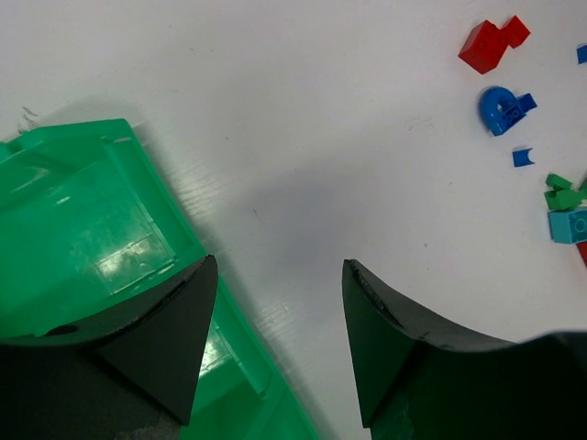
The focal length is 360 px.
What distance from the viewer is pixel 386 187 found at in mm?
329

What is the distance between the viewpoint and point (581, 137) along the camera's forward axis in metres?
0.37

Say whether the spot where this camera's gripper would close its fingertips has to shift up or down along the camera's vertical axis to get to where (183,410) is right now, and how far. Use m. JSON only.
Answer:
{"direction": "down", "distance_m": 0.039}

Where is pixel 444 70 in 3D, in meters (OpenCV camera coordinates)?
(0.143, -0.143, 0.335)

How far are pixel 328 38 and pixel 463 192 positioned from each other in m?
0.19

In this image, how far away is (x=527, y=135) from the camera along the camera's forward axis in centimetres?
35.6

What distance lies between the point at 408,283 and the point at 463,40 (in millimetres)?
237

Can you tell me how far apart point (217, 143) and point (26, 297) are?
19.1 cm

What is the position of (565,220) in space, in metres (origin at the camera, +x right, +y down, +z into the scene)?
(0.266, -0.002, 0.346)

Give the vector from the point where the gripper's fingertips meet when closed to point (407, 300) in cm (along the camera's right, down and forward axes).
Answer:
(3.8, 0.4, -5.0)

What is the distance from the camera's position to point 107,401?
6.5 centimetres

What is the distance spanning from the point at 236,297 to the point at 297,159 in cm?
13.0

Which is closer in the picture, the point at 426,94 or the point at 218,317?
the point at 218,317

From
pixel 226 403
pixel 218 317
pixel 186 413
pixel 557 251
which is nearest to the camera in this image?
pixel 186 413

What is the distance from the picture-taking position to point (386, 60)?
32.4 cm

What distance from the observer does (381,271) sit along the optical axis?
0.33m

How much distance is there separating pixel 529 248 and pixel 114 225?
392 mm

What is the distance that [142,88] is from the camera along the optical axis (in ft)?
0.94

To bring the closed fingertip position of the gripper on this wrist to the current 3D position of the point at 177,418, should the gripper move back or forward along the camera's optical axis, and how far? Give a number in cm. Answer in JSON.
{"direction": "back", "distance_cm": 4.7}

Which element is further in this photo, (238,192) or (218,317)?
(238,192)

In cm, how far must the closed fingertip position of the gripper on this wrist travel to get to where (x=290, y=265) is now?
16.7

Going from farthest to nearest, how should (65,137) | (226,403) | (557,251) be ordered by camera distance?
(557,251), (226,403), (65,137)

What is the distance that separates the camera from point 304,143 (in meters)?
0.31

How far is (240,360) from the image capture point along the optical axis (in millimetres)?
266

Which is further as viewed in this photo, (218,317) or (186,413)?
(218,317)

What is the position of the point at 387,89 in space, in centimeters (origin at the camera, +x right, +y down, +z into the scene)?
(8.7, -12.1, 32.5)

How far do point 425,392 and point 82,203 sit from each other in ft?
0.96
